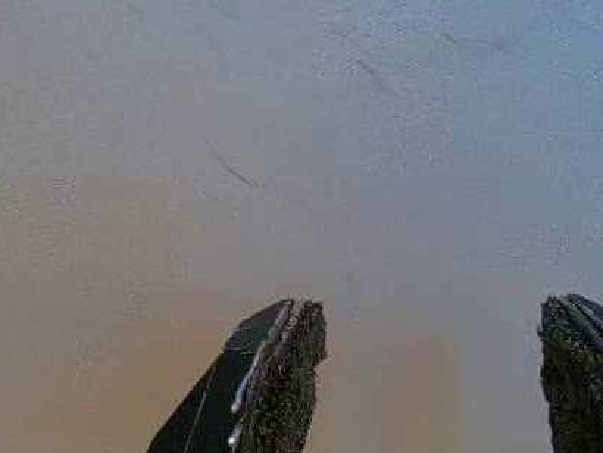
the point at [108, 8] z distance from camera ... 15.3cm.
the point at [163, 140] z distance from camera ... 16.1cm.
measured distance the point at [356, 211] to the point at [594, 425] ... 8.6cm.
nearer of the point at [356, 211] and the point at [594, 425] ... The point at [594, 425].
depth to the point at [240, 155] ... 15.8cm.
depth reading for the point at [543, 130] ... 14.2cm.
